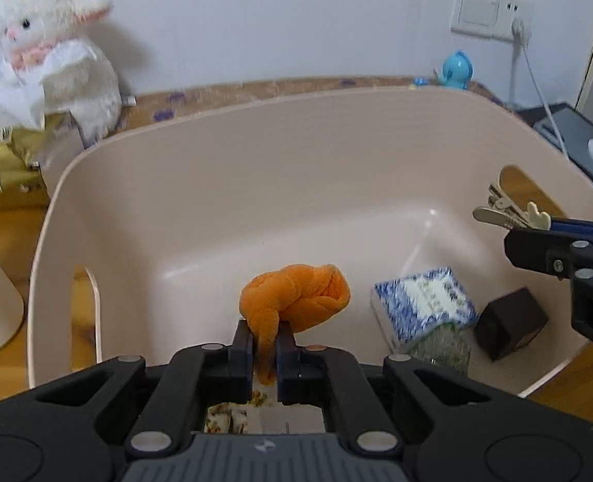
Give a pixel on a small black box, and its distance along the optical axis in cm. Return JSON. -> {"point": [509, 324], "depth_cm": 21.6}
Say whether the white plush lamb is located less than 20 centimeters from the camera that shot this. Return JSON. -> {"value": false}
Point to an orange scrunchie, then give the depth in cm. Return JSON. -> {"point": [294, 295], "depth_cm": 14.9}
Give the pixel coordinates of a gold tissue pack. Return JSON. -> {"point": [1, 164]}
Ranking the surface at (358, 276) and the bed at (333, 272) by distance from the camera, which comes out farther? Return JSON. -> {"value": null}
